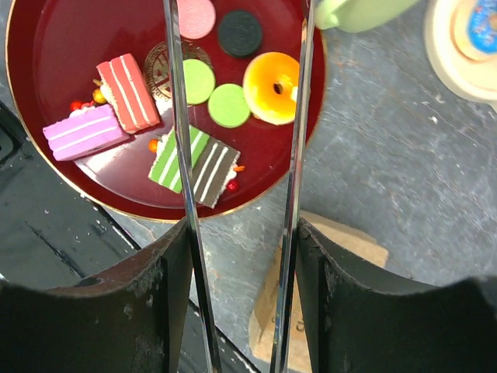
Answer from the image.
Operator: Of the two objects the black cookie and the orange iced donut, which is at the greater distance from the gripper's fingertips?
Robot: the black cookie
Operator: Please say whether the pink macaron appears left or right of the orange iced donut in the photo.
Robot: left
